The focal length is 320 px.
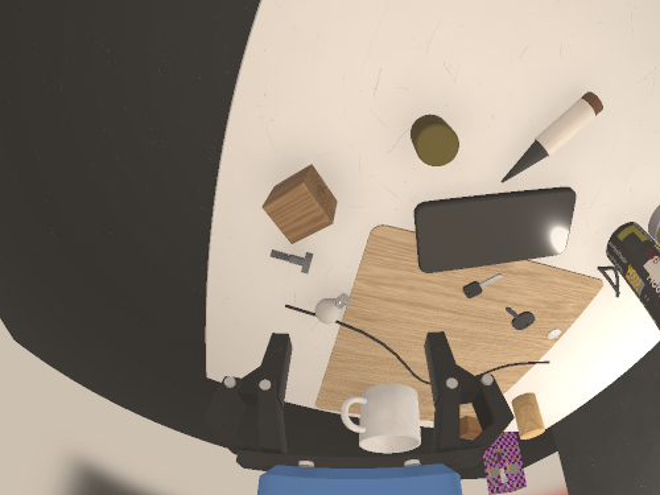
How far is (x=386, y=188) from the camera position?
0.817 ft

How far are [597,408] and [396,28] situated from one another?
2.634ft

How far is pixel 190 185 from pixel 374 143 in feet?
4.35

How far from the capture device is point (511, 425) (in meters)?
0.52

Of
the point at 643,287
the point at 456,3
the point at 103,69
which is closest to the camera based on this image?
the point at 456,3

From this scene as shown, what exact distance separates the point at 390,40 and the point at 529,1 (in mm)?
110

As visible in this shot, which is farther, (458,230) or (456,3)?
(458,230)

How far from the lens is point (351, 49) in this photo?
189 millimetres

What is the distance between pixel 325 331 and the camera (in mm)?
363

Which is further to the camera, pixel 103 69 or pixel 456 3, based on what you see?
pixel 103 69

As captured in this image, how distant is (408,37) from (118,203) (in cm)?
176.0

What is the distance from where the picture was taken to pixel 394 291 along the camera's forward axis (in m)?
0.31

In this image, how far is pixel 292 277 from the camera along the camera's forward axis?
31.7cm

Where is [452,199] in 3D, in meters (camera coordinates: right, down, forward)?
(0.097, -0.038, 0.240)

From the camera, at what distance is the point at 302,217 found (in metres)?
0.23

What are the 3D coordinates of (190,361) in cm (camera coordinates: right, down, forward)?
(-112.7, 90.0, 227.9)

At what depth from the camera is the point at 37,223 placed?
164.5cm
